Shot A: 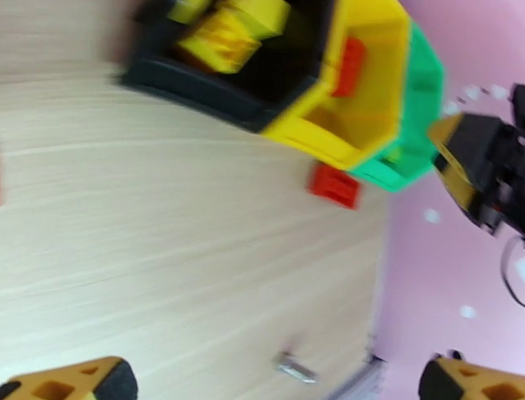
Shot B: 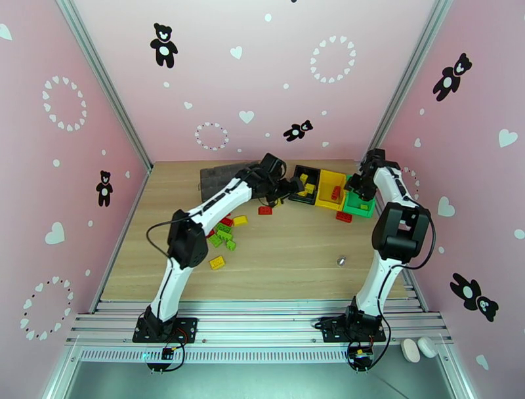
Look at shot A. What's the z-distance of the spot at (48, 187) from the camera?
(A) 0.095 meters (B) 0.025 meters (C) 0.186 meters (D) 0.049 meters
C
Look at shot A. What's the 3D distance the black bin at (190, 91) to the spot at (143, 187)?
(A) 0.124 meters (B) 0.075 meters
B
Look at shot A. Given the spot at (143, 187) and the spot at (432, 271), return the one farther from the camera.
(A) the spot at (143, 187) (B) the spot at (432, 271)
B
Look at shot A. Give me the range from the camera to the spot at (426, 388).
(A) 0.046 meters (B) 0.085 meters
B
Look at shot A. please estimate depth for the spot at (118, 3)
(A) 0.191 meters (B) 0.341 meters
A
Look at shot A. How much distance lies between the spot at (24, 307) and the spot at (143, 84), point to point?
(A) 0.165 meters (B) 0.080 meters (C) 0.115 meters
A
